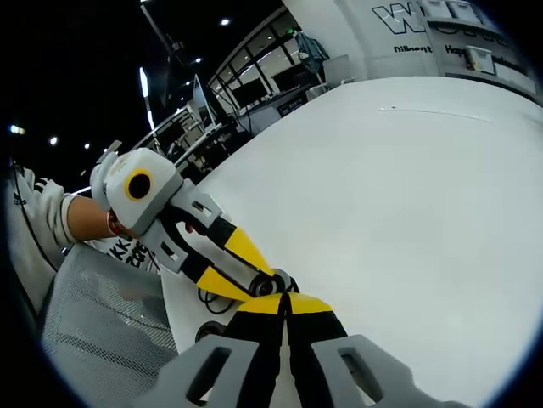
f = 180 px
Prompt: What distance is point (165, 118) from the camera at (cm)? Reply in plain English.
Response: It's 408.7 centimeters away.

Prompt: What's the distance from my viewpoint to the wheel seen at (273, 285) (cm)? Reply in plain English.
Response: The depth is 13.1 centimeters.

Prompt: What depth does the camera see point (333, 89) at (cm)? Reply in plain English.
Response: Somewhere near 79.0 centimeters.

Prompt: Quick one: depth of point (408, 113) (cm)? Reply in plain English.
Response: Maybe 26.0 centimeters.

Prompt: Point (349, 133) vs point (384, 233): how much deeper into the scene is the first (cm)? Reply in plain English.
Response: Approximately 16.5 centimeters.

